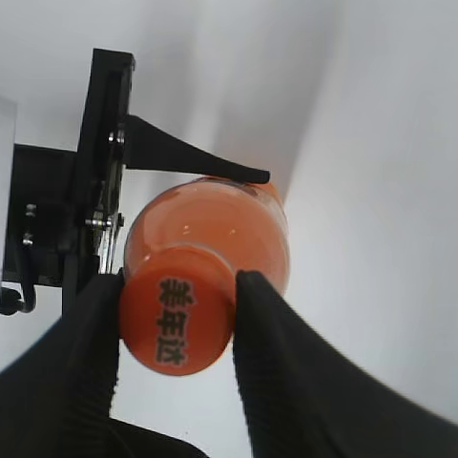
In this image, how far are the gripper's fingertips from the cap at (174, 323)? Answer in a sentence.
I estimate 0.6 centimetres.
